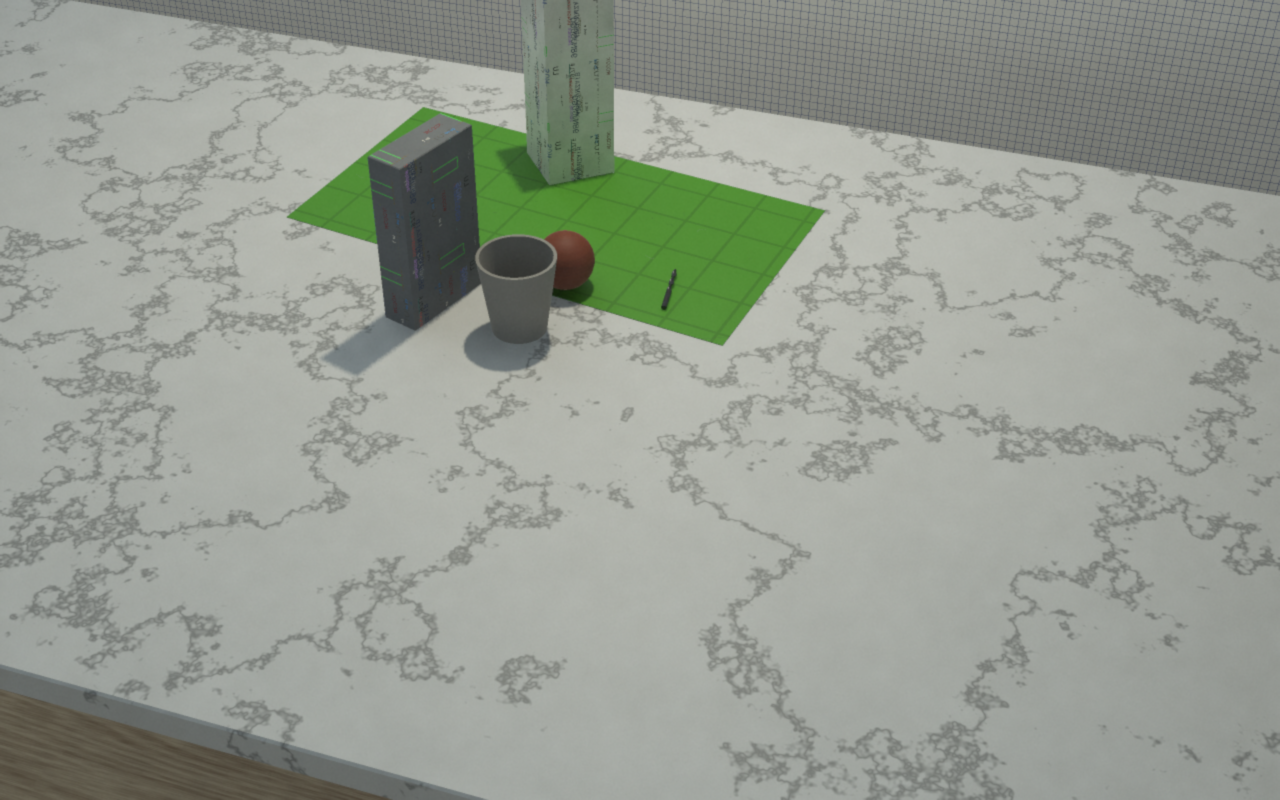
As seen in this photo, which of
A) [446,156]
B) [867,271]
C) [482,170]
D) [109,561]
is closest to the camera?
[109,561]

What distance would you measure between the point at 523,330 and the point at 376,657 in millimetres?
394

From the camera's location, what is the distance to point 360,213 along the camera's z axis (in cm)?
166.1

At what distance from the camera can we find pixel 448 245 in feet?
4.91

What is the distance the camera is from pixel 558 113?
1658mm

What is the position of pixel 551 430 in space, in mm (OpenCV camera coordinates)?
(-76, 26, 1393)

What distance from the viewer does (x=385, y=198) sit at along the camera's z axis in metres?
1.43

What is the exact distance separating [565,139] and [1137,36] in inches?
26.53

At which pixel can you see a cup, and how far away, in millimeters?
(517, 297), 1447 millimeters

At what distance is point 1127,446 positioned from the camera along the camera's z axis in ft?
4.53

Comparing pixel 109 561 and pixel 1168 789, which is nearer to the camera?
pixel 1168 789

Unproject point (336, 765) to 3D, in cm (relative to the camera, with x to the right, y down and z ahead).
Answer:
(-21.0, 25.3, 111.8)

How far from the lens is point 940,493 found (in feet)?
4.37

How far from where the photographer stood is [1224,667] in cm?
118.6

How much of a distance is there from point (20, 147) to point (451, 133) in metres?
0.60

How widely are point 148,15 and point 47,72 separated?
17.4cm

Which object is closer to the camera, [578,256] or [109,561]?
[109,561]

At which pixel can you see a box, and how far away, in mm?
(426,219), 1454 mm

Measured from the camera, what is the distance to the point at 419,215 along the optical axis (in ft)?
4.74
